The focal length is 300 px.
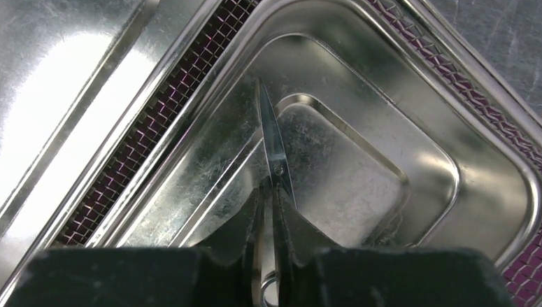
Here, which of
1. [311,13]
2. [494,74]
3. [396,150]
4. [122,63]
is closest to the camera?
[494,74]

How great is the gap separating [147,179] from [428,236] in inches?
6.24

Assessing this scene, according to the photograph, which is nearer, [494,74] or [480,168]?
[494,74]

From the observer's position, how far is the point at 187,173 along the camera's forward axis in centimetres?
15.7

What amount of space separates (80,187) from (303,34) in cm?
11.5

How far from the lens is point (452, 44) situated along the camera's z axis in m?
0.102

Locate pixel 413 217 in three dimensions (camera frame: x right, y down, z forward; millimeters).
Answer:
(84, 37, 176)

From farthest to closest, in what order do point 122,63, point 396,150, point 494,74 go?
point 396,150 → point 122,63 → point 494,74

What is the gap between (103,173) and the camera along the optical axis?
11.1 centimetres

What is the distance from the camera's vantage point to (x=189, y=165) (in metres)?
0.156

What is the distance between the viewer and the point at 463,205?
16.6 centimetres

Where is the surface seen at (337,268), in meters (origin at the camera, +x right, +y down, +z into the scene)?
(0.008, 0.013, 0.034)

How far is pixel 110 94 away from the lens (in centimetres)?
14.7

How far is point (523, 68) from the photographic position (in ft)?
0.582

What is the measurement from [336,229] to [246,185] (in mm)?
58

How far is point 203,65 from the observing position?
0.110 metres

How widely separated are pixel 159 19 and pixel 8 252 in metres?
0.143

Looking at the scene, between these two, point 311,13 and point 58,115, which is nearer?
point 311,13

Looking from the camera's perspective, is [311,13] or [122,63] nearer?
[311,13]

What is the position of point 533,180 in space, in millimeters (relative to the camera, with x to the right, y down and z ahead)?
(114, 12, 130)

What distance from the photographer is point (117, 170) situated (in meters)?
0.112

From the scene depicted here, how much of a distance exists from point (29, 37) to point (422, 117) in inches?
7.55

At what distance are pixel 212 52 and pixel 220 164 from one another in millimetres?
65
